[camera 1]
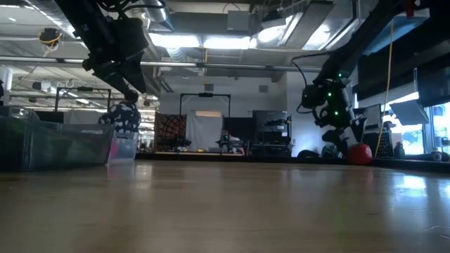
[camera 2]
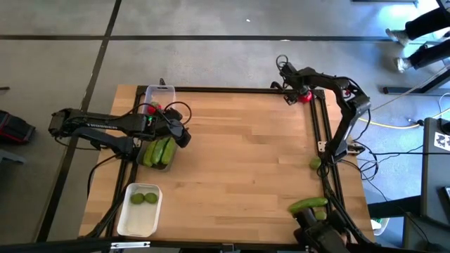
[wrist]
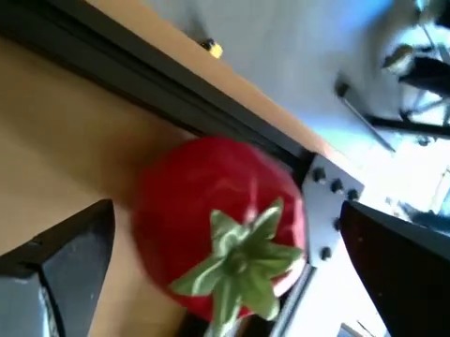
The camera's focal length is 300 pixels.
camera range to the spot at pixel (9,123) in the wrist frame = 10.9 centimeters
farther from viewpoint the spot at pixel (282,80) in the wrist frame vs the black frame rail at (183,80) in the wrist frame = the spot at pixel (282,80) in the wrist frame
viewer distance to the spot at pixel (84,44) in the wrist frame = 10.1 centimeters
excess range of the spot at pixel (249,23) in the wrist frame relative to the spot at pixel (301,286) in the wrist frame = 87.5 centimeters
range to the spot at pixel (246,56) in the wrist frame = 111.7 centimeters
